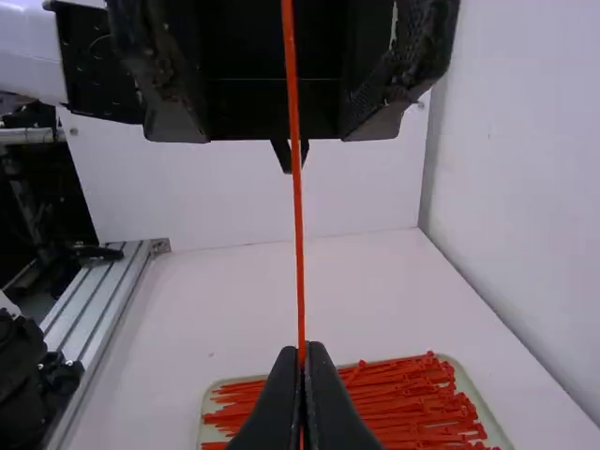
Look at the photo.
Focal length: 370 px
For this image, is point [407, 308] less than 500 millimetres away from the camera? nope
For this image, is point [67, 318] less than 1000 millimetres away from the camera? yep
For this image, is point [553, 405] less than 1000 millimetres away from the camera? yep
